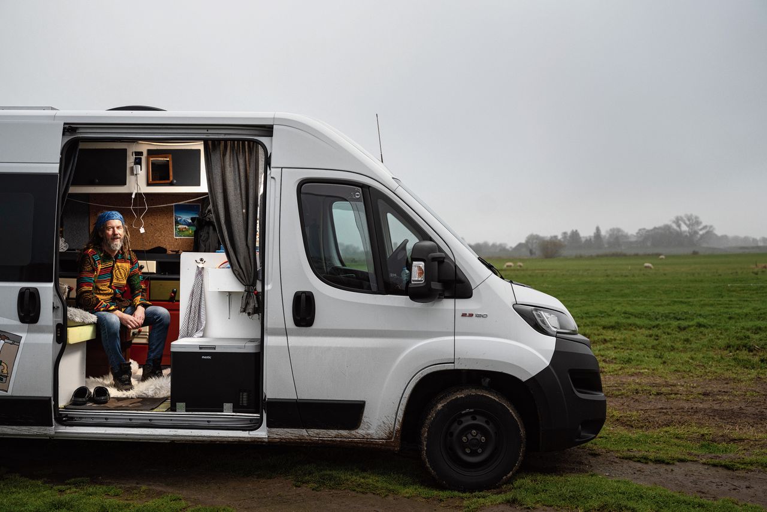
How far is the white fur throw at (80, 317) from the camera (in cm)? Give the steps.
Opposite edges: (67, 316), (96, 316)
Real size ≈ 25.8 cm
Size in pixels = 96 - 67 = 29 px
Focal length ≈ 620 px
Depth = focal length * real size / size in pixels = 620 * 25.8 / 29 = 551.6 cm
